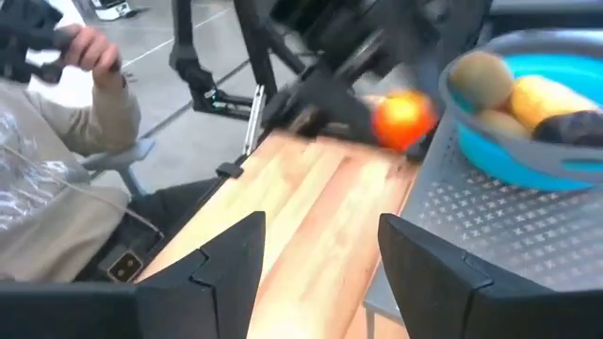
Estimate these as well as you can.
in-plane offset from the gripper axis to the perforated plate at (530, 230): 19 cm right; 9 cm down.
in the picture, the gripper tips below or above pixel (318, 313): Above.
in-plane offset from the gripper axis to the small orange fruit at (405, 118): 5 cm right; 2 cm up.
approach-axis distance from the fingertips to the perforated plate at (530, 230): 14 cm.
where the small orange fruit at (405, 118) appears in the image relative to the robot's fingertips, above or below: Above.
